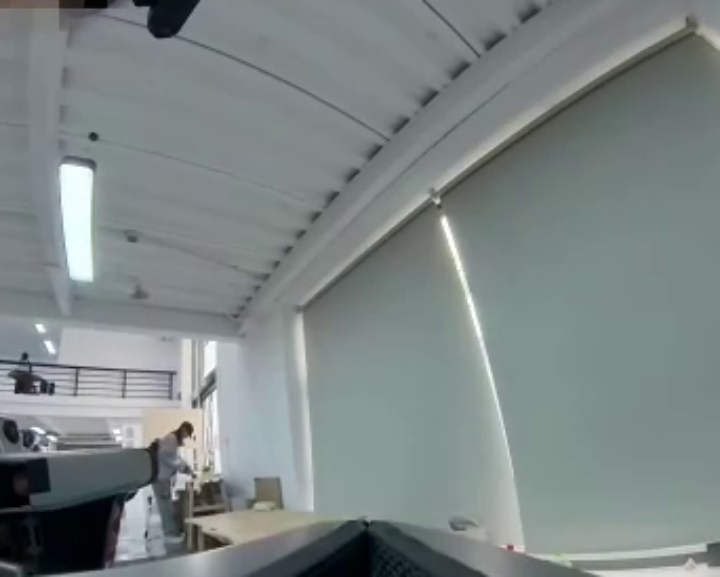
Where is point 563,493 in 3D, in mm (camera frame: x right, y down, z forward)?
(882, 834, 1032)

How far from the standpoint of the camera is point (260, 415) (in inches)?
119.94

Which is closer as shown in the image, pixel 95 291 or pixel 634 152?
pixel 634 152

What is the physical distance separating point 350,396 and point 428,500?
0.967 metres

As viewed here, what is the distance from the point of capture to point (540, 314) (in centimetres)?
136.2

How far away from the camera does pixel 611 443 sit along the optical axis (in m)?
0.963

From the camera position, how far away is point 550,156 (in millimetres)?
1484

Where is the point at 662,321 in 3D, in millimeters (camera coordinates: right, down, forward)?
(1152, 62, 951)

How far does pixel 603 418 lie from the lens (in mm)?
1022

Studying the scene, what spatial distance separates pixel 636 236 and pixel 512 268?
58.8cm

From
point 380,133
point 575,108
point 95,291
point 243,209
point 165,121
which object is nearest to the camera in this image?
point 575,108

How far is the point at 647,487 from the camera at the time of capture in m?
0.798

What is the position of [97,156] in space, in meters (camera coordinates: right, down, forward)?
(-1.562, -0.875, 1.637)

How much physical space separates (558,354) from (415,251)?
1124 millimetres

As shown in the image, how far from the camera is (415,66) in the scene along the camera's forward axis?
1625 millimetres

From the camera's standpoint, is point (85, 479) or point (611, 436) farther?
point (611, 436)

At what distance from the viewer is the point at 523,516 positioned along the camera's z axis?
1122mm

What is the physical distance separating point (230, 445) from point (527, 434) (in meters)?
3.731

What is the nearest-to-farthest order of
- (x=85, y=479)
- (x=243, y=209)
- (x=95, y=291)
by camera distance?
(x=85, y=479) < (x=243, y=209) < (x=95, y=291)

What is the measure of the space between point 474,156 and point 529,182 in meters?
0.379

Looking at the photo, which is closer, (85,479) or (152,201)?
(85,479)

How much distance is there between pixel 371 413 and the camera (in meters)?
2.092

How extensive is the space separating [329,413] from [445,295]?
54.49 inches
